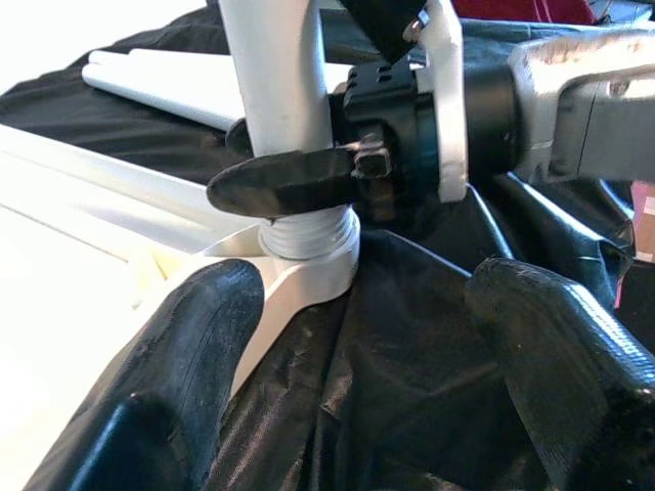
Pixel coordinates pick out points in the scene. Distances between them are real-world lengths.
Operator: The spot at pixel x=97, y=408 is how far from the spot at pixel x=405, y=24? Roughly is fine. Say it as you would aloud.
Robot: fourteen centimetres
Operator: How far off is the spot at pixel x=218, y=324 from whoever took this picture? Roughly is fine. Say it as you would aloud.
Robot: seven centimetres
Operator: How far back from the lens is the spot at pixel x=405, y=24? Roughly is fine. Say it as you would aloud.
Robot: fourteen centimetres
